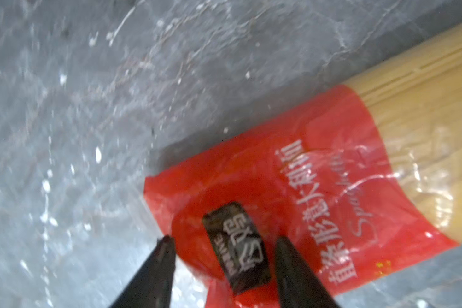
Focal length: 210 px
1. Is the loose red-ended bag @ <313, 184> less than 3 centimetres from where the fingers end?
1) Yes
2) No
2) No
